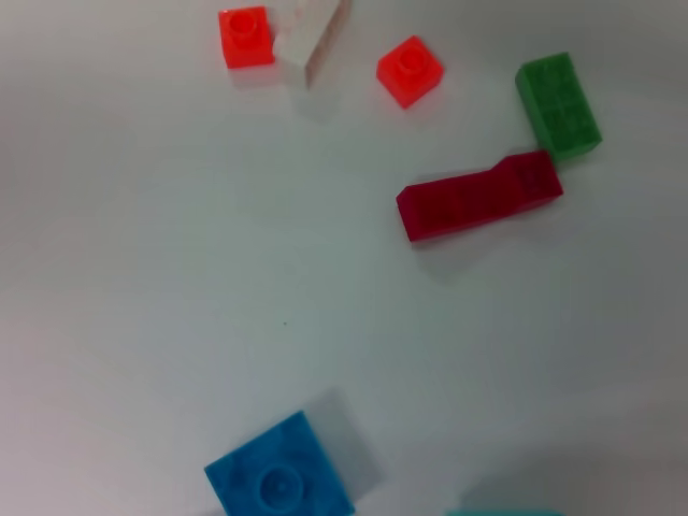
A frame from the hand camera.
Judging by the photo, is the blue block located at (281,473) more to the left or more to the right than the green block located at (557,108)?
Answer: left
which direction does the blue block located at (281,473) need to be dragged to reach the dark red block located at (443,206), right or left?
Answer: right
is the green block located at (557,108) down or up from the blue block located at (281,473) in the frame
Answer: up
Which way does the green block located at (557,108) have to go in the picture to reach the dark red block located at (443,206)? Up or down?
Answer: down
